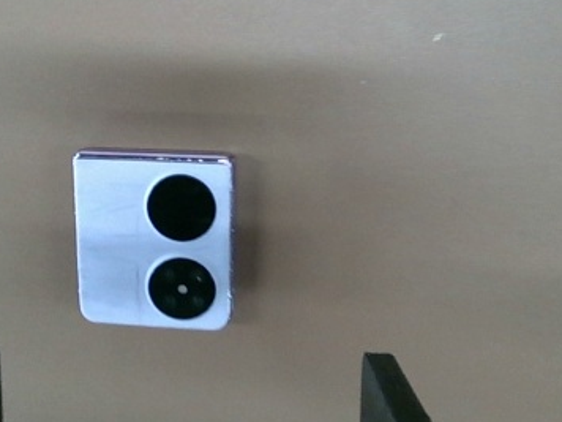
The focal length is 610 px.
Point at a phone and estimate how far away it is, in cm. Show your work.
Location: (155, 242)
Edge pixels: (153, 152), (153, 326)
Apparent span = 326 - 152 = 174 px
Real span ≈ 8.4 cm
Depth = focal length · real span / apparent span = 610 · 8.4 / 174 = 29.4 cm
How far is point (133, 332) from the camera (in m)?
0.312
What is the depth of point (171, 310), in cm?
28.8
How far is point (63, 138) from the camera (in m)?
0.294
